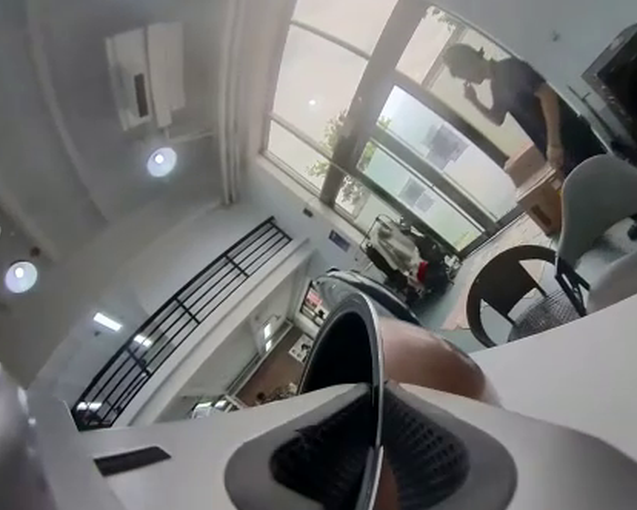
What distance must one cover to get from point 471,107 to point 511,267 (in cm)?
284.5

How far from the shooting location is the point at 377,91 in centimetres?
339.6

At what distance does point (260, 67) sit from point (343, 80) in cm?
200.9

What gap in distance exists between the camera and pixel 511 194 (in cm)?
279.6

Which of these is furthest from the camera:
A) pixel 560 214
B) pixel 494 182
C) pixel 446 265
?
pixel 446 265

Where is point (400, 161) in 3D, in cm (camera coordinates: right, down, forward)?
(140.6, -171.1, 388.4)

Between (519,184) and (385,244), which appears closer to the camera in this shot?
(519,184)

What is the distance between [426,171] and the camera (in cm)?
364.4

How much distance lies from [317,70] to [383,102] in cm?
154.3

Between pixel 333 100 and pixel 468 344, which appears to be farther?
pixel 333 100

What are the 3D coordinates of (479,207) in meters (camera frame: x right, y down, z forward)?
(2.630, -0.855, 3.291)

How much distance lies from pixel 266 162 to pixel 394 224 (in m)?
3.920

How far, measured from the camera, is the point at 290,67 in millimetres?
4276

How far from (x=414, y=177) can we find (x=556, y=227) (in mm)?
2540

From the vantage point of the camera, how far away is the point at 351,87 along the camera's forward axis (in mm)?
3681

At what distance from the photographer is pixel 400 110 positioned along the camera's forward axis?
3339 millimetres

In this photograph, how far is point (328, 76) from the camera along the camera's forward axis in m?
3.841

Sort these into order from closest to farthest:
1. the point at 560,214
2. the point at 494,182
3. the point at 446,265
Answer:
the point at 560,214 < the point at 494,182 < the point at 446,265

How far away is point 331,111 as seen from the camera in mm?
4282

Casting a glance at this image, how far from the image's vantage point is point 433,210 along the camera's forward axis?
401.8 centimetres

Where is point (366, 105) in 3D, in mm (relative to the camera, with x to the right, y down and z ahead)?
(727, -2605, 3676)

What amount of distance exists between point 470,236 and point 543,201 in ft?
6.870

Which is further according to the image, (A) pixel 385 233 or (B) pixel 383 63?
(A) pixel 385 233
